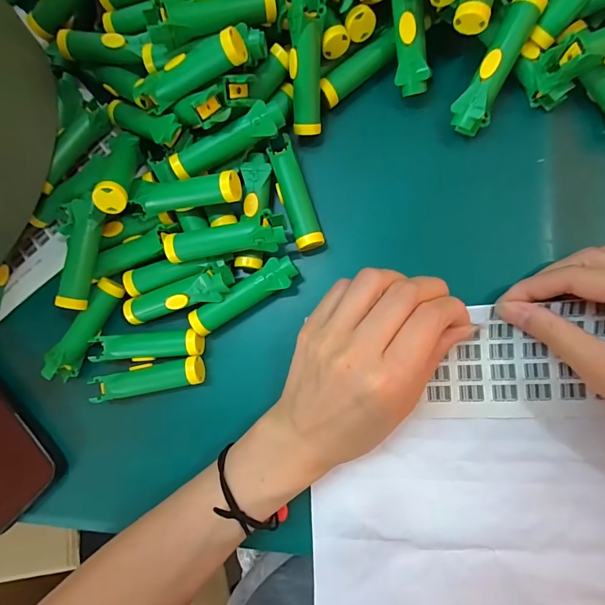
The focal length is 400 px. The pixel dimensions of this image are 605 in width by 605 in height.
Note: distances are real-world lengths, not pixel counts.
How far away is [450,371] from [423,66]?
0.200 meters

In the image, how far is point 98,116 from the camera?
11.56 inches

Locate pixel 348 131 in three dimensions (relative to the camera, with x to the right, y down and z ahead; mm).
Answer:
(34, -128, 296)

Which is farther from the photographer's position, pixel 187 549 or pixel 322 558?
pixel 322 558

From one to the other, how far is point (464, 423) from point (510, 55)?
23.3 centimetres

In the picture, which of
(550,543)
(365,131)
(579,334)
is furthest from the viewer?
(365,131)

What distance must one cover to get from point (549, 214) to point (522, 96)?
0.276 ft

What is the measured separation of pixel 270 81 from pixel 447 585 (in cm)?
35.0

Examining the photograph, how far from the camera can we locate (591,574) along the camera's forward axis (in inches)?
9.20

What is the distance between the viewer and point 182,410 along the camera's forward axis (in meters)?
0.292

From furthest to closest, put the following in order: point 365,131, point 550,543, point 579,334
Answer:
point 365,131
point 550,543
point 579,334

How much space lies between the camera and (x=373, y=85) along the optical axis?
28.2cm

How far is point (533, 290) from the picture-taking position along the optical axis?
23.4cm

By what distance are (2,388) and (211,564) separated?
21.0 cm

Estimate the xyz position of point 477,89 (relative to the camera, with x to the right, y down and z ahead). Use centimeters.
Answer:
(11.1, -13.5, 25.2)

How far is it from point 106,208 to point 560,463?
32.3 cm

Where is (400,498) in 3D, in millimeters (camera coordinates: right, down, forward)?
(65, 129, 261)

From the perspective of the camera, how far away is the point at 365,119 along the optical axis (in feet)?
0.961

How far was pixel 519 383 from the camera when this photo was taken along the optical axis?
251 millimetres

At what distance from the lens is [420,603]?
9.94 inches

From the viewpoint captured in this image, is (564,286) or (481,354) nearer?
(564,286)

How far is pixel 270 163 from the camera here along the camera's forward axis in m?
0.276

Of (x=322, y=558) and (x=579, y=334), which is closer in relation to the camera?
(x=579, y=334)
